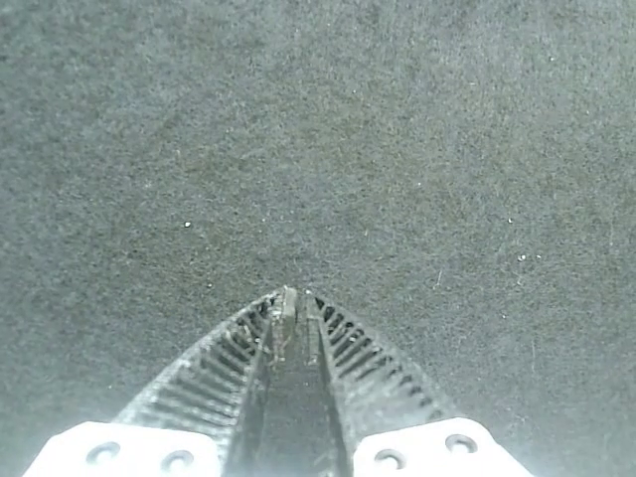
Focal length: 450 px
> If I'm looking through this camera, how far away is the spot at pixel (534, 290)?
15.4 centimeters
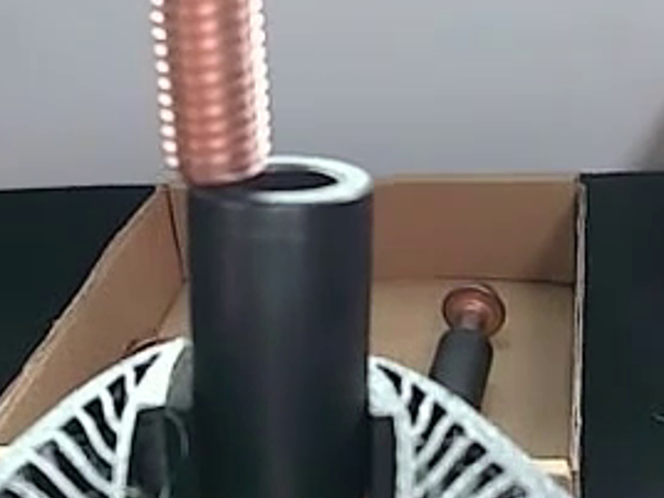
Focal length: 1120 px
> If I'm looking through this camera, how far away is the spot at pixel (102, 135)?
53.2 centimeters
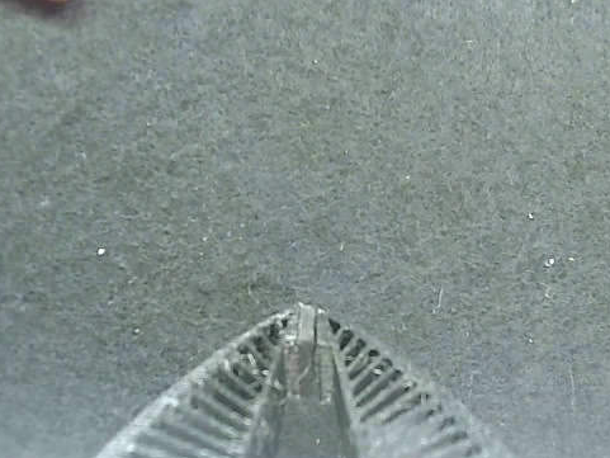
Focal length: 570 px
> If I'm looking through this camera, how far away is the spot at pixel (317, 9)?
17.4 centimeters
